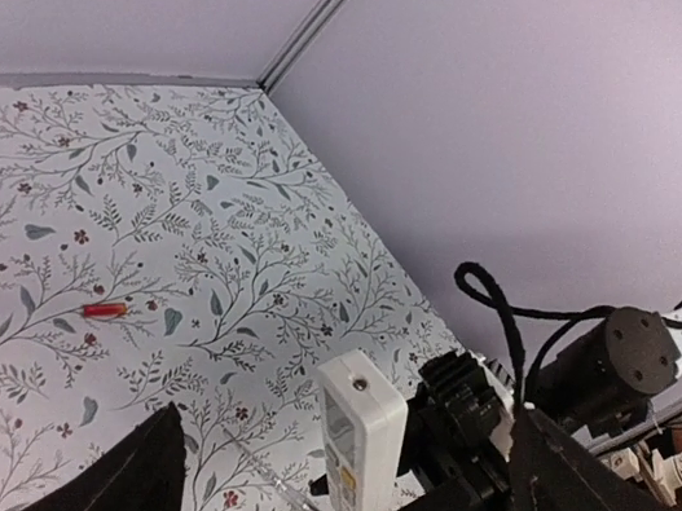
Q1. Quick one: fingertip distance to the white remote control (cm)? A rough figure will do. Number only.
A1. 5

